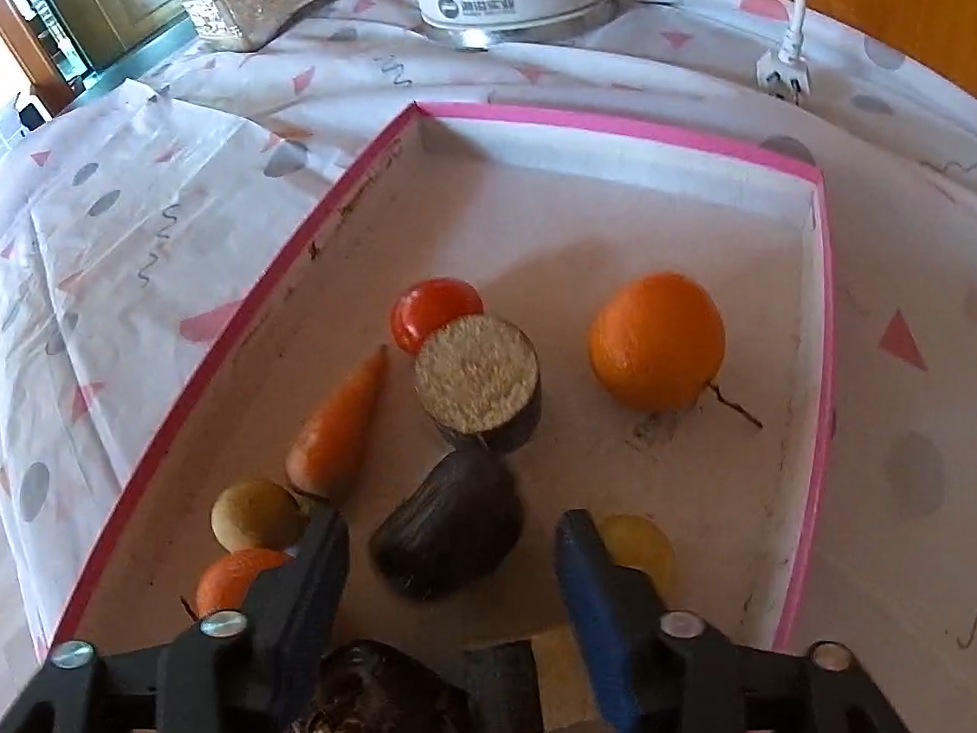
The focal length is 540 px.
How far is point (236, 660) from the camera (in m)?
0.069
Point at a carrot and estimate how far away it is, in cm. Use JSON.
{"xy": [342, 430], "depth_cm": 15.7}
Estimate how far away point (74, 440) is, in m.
0.206
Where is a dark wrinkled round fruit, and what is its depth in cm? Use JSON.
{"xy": [377, 729], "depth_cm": 10.2}
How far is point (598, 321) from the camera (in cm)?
14.5
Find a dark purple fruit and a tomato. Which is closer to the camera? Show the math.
Dark purple fruit: pixel (446, 538), depth ≈ 10.6 cm
Tomato: pixel (433, 313), depth ≈ 16.3 cm
Depths: 10.6 < 16.3
Closer: dark purple fruit
